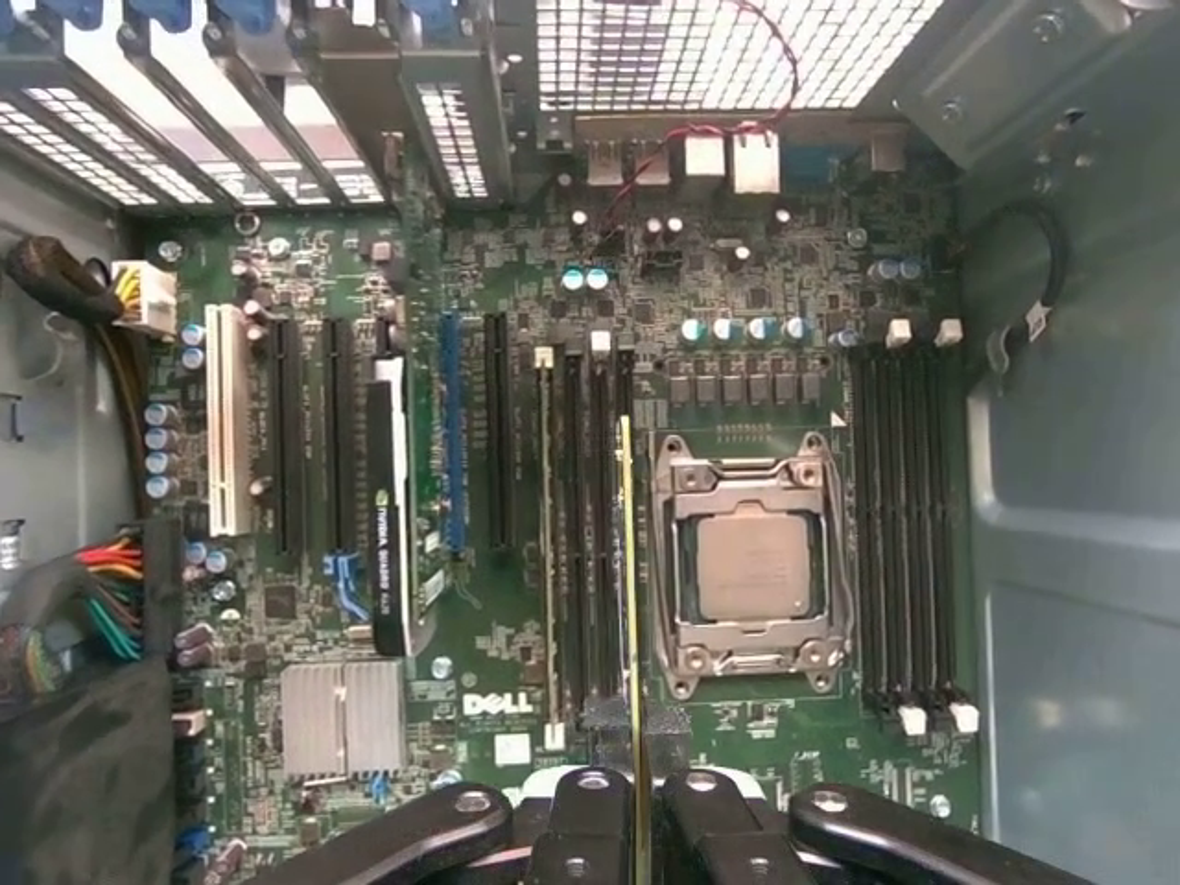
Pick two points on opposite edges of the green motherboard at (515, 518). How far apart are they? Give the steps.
Physical size ≈ 26.1 cm
Endpoints: (187, 537), (857, 499)
Size in pixels = sqrt((857 - 187)^2 + (537 - 499)^2) = 671 px
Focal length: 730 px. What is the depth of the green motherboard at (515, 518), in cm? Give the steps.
Distance = focal length * physical size / size in pixels = 730 * 26.1 / 671 = 28.4 cm
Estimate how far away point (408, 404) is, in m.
0.215
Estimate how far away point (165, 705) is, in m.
0.250
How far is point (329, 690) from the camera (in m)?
0.271
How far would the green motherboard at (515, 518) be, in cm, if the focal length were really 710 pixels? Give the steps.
Distance = focal length * physical size / size in pixels = 710 * 26.1 / 671 = 27.6 cm
